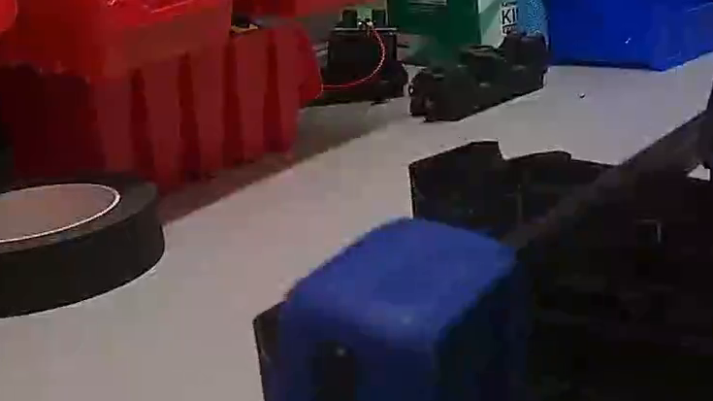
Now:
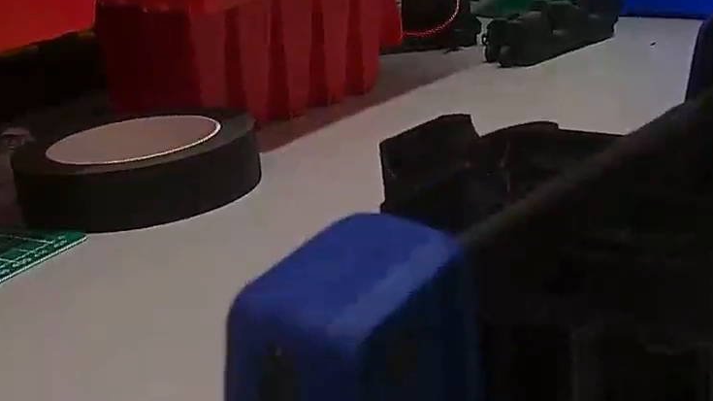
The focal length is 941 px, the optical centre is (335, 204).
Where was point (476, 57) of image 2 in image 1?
[402, 111]
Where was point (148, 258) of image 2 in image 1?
[31, 352]
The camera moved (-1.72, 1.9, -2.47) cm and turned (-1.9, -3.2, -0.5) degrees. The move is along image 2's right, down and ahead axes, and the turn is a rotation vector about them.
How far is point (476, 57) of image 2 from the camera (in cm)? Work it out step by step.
In image 1: (402, 111)
Lens distortion: small
Without the rotation = (402, 111) rotated by (1.9, 3.2, 0.5) degrees = (456, 80)
Disparity in y = 80 - 57 = 23 px
Pixels from centre = 80 - 204 = -124 px
Depth = (focal length * move down - pixels from centre * move ahead) / disparity = (941 * 1.9 - (-124) * (-2.47)) / 23 = (1787.9 - 306.28) / 23 = 1481.62 / 23 = 64.4 cm
